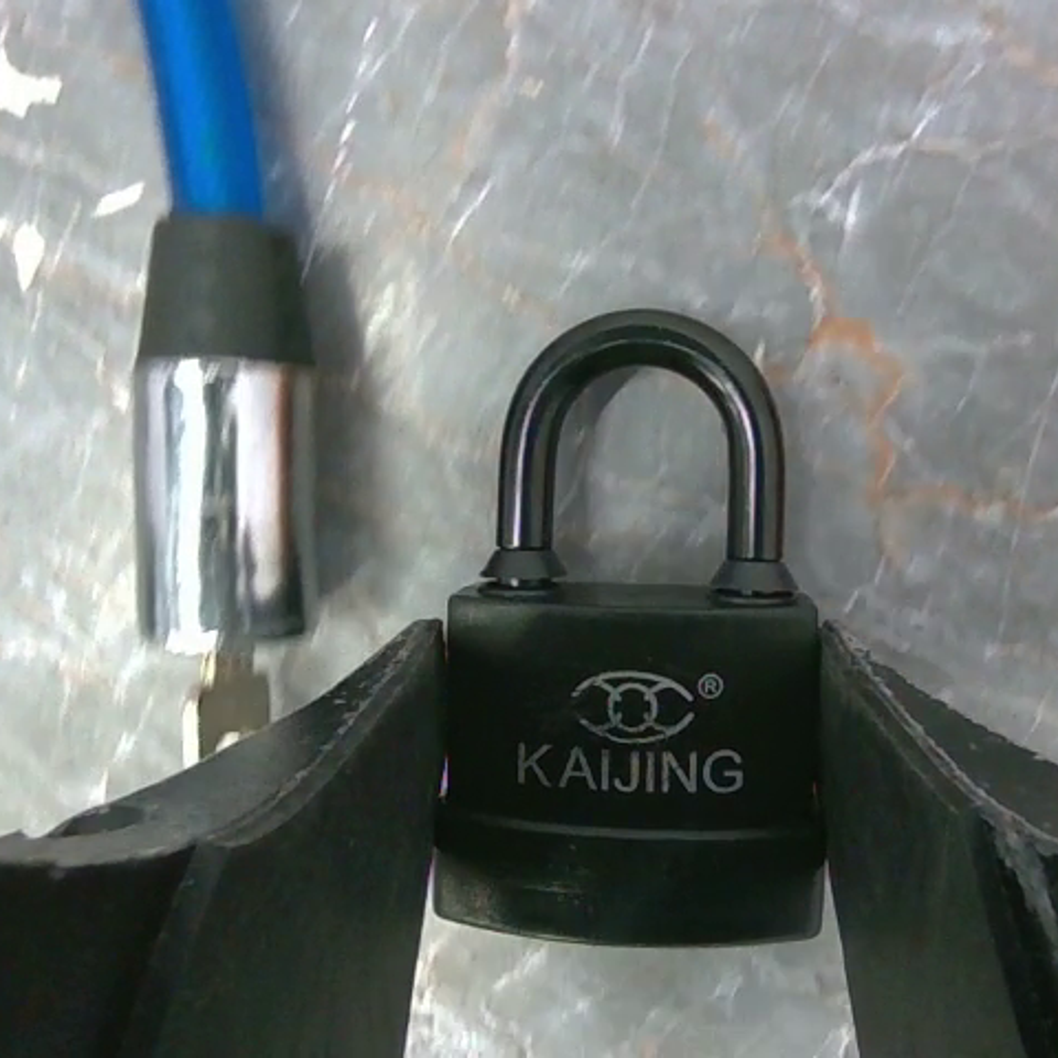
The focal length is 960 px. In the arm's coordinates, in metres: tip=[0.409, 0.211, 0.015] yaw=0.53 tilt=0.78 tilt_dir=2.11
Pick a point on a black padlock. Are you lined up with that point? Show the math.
Black padlock: pixel (629, 814)
Spot straight below the gripper: (631, 639)
Gap right in the image ≈ 0.000 m
Gap up in the image ≈ -0.018 m
Image right, in the arm's axes = (cos(yaw), sin(yaw)) = (cos(0.53), sin(0.53)) = (0.863, 0.506)
Image up, in the arm's axes = (-sin(yaw), cos(yaw)) = (-0.506, 0.863)
Move = gap right · image right + gap up · image up = 0.000 · (0.863, 0.506) + (-0.018) · (-0.506, 0.863) = (0.009, -0.016) m
Target = tip + move = (0.409, 0.211) + (0.009, -0.016) = (0.418, 0.195) m
Distance to move = √(0.009² + (-0.016)²) = 0.018 m
Lined up (within 0.02 m)? 0.018 < 0.02, so yes
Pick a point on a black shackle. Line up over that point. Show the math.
Black shackle: pixel (642, 336)
Spot straight below the gripper: (631, 639)
Gap right in the image ≈ 0.002 m
Gap up in the image ≈ 0.046 m
Image right, in the arm's axes = (cos(yaw), sin(yaw)) = (cos(0.53), sin(0.53)) = (0.863, 0.506)
Image up, in the arm's axes = (-sin(yaw), cos(yaw)) = (-0.506, 0.863)
Move = gap right · image right + gap up · image up = 0.002 · (0.863, 0.506) + 0.046 · (-0.506, 0.863) = (-0.022, 0.041) m
Target = tip + move = (0.409, 0.211) + (-0.022, 0.041) = (0.387, 0.252) m
Distance to move = √((-0.022)² + 0.041²) = 0.047 m
Lined up before the move (within 0.02 m)? 0.047 ≥ 0.02, so no
